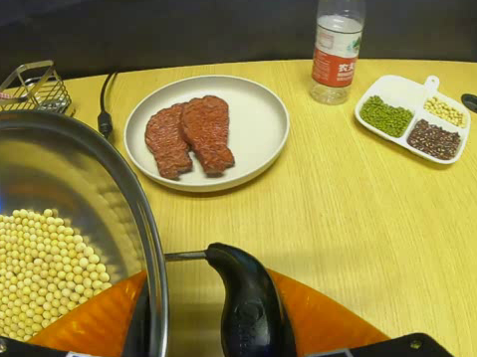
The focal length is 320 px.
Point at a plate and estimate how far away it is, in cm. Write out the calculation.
Location: (260, 113)
Edge pixels: (122, 133), (287, 133)
Apparent span = 287 - 122 = 165 px
True span ≈ 20.6 cm
Depth = focal length × true span / apparent span = 320 × 20.6 / 165 = 40.0 cm
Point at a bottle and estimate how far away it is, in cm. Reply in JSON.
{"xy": [340, 16], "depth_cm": 33.7}
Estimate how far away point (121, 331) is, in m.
0.084
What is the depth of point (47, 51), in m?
0.516
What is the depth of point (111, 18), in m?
0.492
